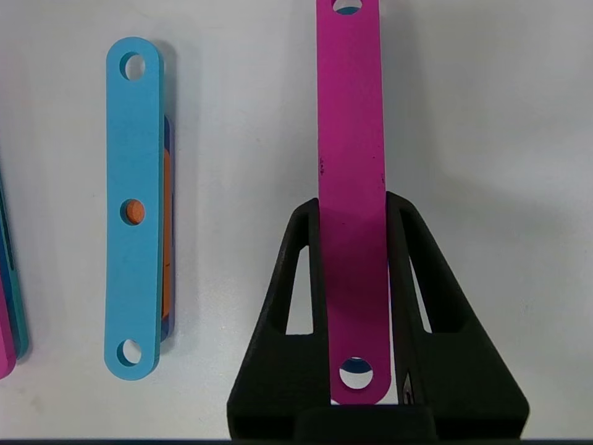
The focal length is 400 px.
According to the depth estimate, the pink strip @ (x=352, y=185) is 0.12 m from the camera.
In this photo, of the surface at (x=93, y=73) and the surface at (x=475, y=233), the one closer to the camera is the surface at (x=475, y=233).
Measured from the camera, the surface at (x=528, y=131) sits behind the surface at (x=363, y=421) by 0.06 m.
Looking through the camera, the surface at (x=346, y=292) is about 0.12 m away.
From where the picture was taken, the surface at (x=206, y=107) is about 0.15 m away.
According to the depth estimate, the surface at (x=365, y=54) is 0.12 m from the camera.
